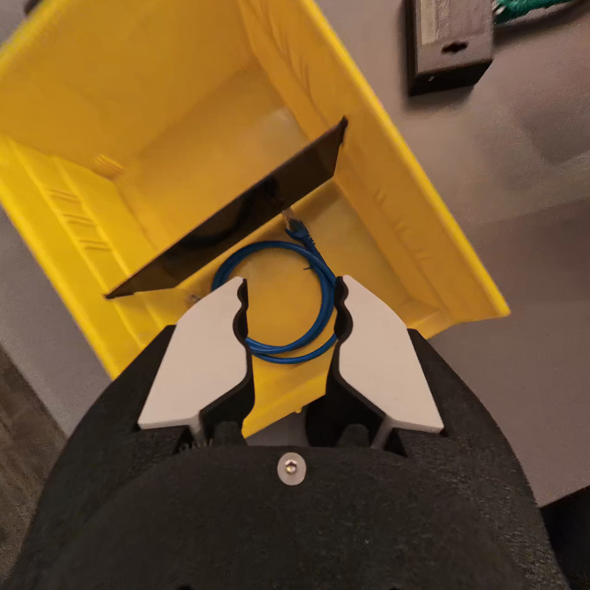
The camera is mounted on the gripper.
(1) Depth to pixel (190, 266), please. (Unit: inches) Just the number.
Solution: 8.4
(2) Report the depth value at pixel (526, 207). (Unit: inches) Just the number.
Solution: 8.0
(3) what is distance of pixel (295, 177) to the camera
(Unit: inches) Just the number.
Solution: 6.9
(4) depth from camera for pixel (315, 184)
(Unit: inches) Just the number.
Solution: 8.2
